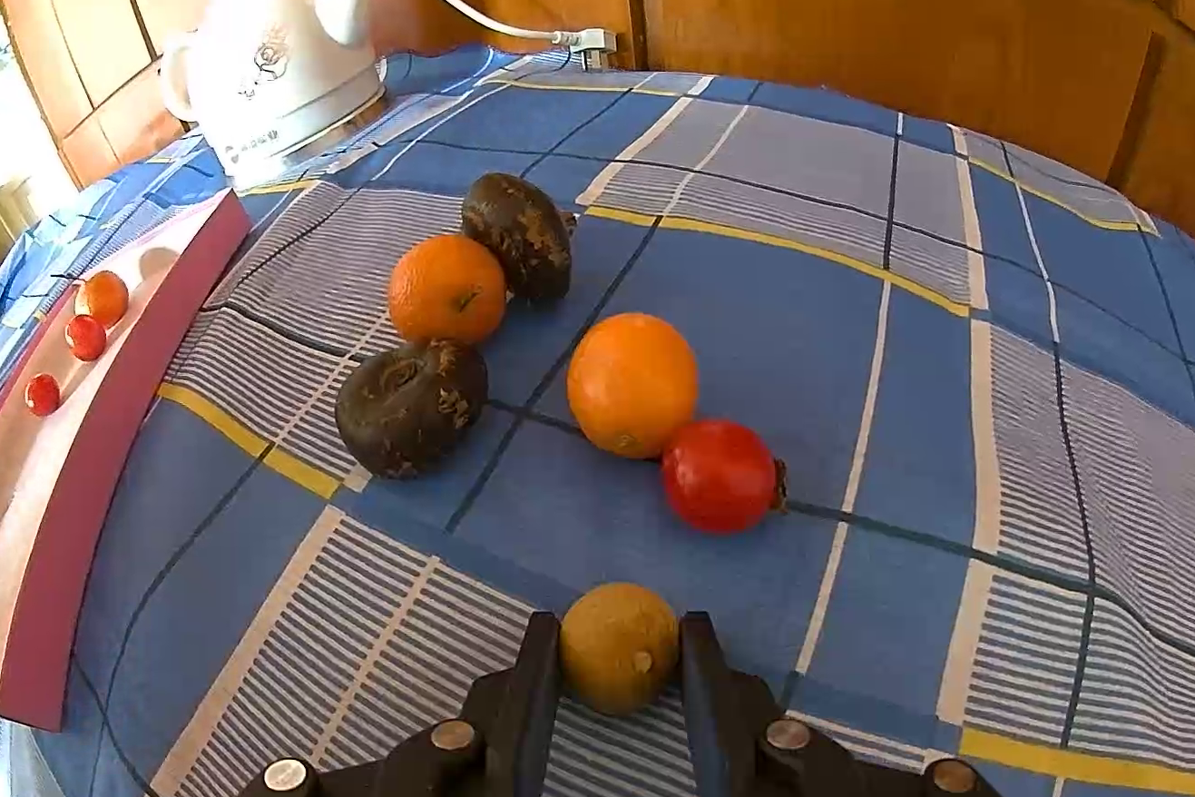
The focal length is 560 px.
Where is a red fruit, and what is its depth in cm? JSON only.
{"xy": [721, 476], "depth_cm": 12.5}
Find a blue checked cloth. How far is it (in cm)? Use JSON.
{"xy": [947, 410], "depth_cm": 15.2}
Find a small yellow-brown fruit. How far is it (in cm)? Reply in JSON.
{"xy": [617, 648], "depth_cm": 10.6}
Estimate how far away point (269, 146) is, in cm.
29.0
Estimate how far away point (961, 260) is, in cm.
19.1
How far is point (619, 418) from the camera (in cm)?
13.5
